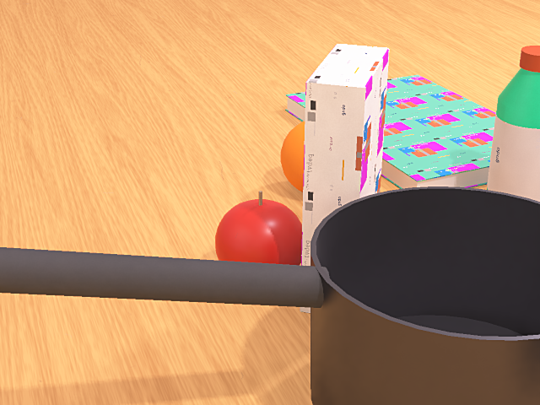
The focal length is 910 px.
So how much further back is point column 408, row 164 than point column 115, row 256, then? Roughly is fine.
35 cm.

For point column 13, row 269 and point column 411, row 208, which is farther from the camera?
Point column 411, row 208.

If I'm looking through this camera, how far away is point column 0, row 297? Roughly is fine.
63 cm.

